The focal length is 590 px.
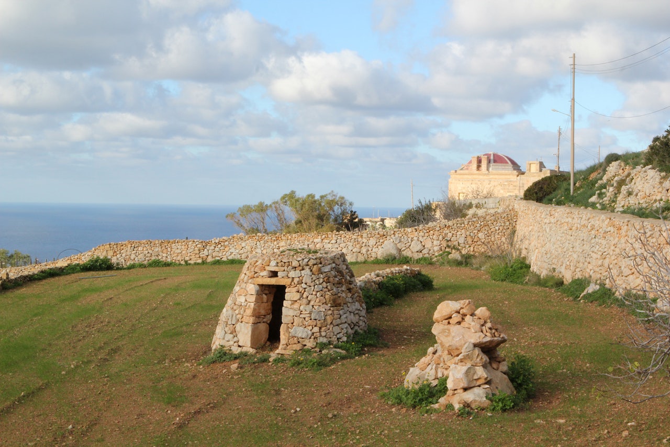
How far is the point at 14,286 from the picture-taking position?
21.5 meters

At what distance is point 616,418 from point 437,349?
259 cm

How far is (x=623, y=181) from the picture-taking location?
68.7 feet

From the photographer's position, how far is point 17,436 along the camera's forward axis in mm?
8211

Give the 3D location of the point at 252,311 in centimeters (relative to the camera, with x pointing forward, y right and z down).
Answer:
(1145, -160, 170)

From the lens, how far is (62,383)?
10.5 meters

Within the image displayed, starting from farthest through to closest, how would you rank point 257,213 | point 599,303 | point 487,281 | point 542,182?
1. point 257,213
2. point 542,182
3. point 487,281
4. point 599,303

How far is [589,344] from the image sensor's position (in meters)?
10.6

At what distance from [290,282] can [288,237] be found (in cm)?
1720

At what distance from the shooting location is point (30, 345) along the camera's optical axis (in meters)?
13.1

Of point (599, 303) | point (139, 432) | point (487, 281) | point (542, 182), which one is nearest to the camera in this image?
point (139, 432)

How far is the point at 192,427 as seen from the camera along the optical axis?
27.0 feet

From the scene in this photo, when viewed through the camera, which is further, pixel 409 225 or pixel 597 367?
pixel 409 225

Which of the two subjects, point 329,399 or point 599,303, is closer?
point 329,399

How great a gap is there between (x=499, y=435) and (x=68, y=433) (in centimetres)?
585

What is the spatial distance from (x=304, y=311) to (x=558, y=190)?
2063 centimetres

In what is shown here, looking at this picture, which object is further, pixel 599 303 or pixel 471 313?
pixel 599 303

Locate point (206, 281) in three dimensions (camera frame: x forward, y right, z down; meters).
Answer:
(21.05, -4.59, 2.09)

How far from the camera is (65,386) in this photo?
10.4m

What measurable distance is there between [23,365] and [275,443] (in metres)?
6.81

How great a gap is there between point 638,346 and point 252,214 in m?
41.4

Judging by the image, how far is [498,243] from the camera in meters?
25.9

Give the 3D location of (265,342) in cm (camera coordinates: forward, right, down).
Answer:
(1177, -140, 237)
